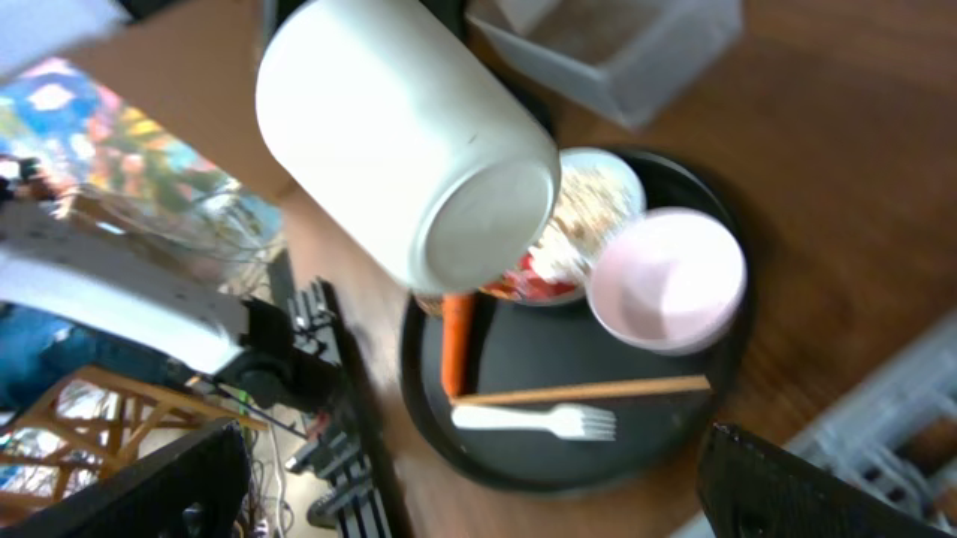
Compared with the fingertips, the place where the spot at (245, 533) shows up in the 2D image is lower.
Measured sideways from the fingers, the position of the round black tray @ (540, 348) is 6.1 centimeters to the right.
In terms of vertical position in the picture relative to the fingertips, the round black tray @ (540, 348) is further up.
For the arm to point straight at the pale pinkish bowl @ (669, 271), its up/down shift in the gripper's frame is 11.0 centimeters down.
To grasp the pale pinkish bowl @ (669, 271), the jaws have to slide right.
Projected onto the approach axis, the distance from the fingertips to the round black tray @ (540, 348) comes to 32.1 centimeters.
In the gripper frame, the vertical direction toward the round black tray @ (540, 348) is down.
